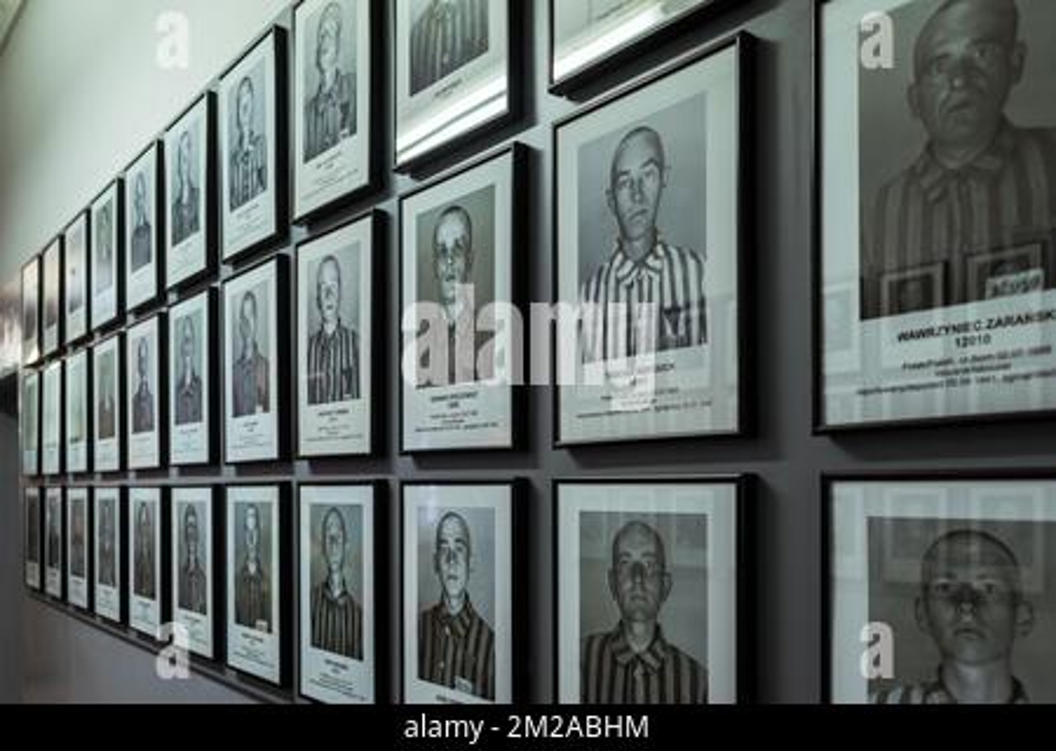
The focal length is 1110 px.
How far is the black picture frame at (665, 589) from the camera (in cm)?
138.6
